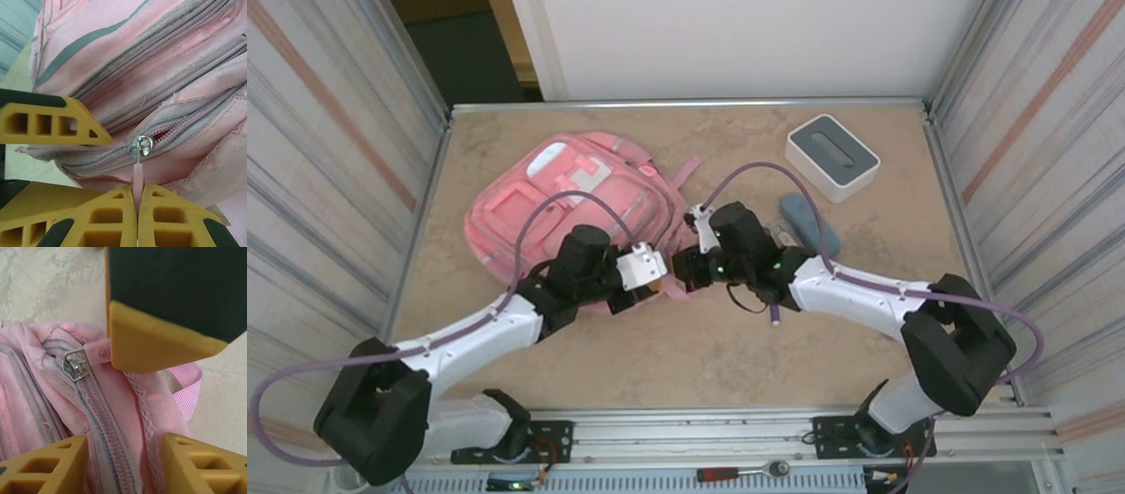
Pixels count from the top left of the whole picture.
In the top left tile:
pixel 52,128 or pixel 104,210 nearer camera - Pixel 104,210.
pixel 8,206 observed depth - 11.7 centimeters.
camera-to-pixel 8,74 distance - 51.8 centimeters.
pixel 89,240 depth estimate - 6.2 centimeters.
pixel 45,118 z distance from camera - 10.9 centimeters.
